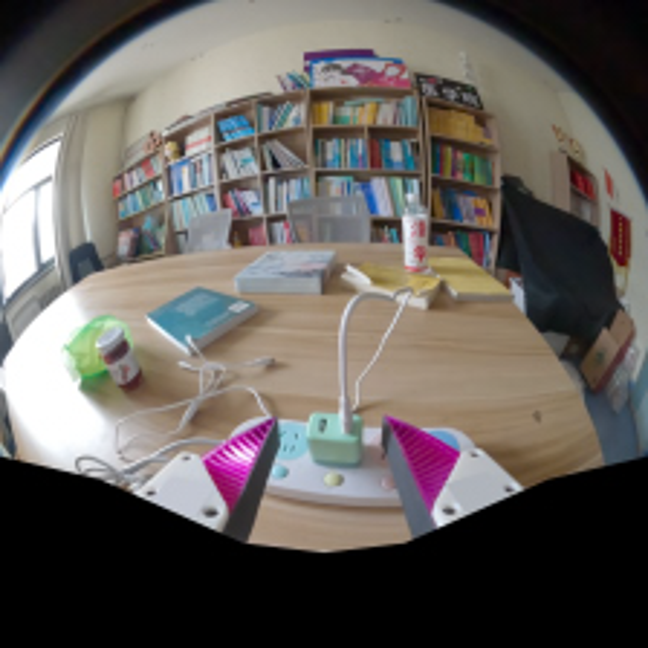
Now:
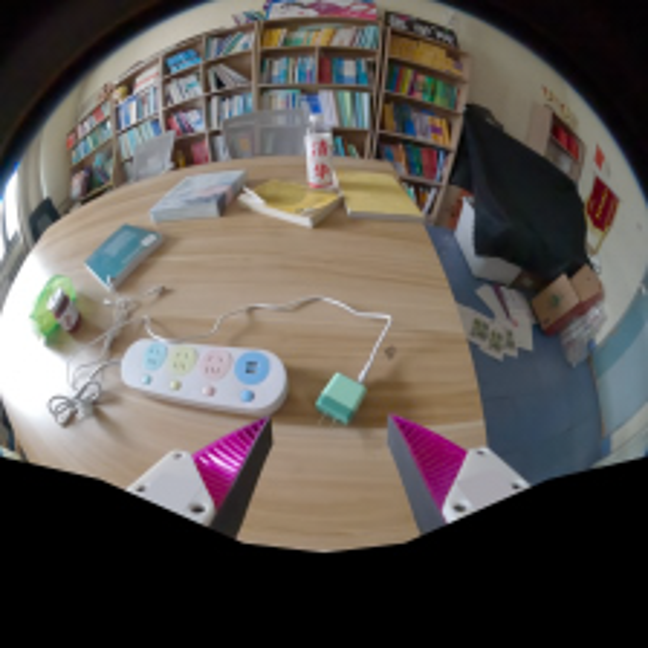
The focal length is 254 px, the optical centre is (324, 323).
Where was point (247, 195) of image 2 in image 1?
[349, 274]
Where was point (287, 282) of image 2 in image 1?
[426, 361]
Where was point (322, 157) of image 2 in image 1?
[420, 238]
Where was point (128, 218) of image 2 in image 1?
[200, 283]
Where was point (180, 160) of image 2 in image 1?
[237, 244]
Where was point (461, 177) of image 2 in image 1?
[507, 258]
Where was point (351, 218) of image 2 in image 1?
[457, 300]
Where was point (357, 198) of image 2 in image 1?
[454, 280]
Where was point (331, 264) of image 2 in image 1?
[460, 343]
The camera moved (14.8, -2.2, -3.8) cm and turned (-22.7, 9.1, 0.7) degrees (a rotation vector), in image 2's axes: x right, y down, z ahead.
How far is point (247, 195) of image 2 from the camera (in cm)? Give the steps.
In image 1: (349, 274)
Lens distortion: too large to triangulate
Depth by eye ~ 50.6 cm
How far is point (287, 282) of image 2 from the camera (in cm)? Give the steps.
In image 1: (426, 361)
Lens distortion: too large to triangulate
Depth by eye ~ 39.1 cm
